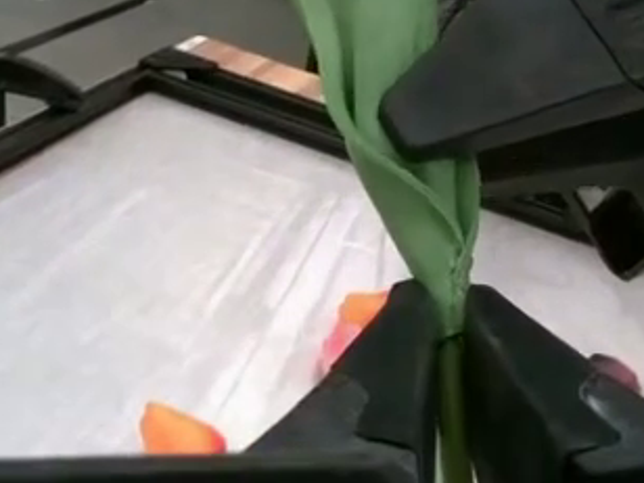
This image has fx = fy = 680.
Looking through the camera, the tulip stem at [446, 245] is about 10 centimeters away.
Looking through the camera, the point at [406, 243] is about 10 centimeters away.
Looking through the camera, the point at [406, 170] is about 11 centimeters away.
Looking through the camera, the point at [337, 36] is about 11 centimeters away.
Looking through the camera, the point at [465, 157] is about 11 centimeters away.
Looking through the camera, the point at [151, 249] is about 48 centimeters away.
